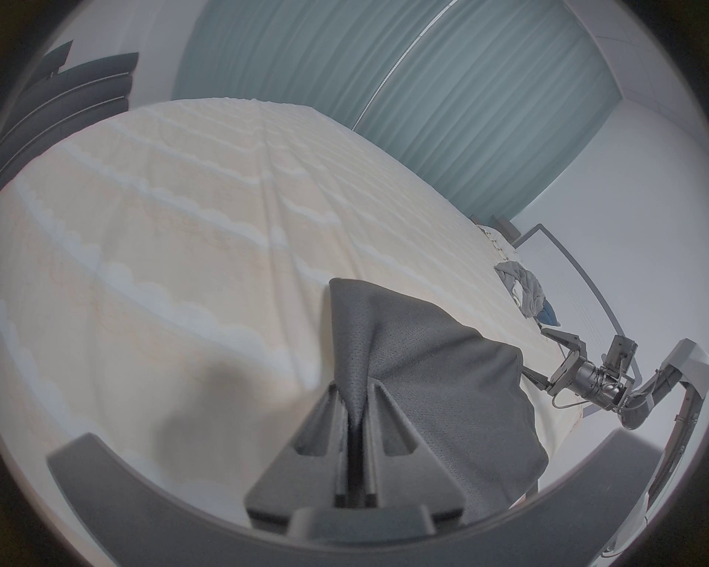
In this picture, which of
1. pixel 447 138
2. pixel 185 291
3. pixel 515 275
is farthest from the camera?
pixel 447 138

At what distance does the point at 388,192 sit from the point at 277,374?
416mm

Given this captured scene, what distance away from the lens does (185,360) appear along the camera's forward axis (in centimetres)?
6.5

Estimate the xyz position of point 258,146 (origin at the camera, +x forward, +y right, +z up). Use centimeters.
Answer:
(21.7, -13.3, 19.4)

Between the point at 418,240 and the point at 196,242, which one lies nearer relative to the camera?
the point at 196,242

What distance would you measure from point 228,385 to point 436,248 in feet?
1.216

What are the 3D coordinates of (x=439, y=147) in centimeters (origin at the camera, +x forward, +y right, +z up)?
(118.3, 66.1, 103.7)

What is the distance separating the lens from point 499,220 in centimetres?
156.9

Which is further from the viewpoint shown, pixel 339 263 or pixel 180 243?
pixel 339 263

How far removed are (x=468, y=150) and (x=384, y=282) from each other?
166.5cm

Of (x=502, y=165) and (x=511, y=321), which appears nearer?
(x=511, y=321)

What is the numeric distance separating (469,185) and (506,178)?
1.226 ft

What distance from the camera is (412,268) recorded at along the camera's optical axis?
0.240 metres

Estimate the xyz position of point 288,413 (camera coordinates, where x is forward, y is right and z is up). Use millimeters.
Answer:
(77, -30, -61)

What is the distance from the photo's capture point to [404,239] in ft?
0.932

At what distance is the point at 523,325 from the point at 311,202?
68.3 cm

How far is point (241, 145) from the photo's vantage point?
199 millimetres

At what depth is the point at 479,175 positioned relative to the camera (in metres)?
1.289

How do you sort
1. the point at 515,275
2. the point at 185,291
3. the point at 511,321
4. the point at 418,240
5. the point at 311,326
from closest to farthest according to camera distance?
1. the point at 185,291
2. the point at 311,326
3. the point at 418,240
4. the point at 511,321
5. the point at 515,275

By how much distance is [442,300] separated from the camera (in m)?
0.236

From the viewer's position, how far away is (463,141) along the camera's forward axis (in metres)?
1.117

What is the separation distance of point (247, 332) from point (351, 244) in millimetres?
131

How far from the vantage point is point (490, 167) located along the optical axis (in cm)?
121.9
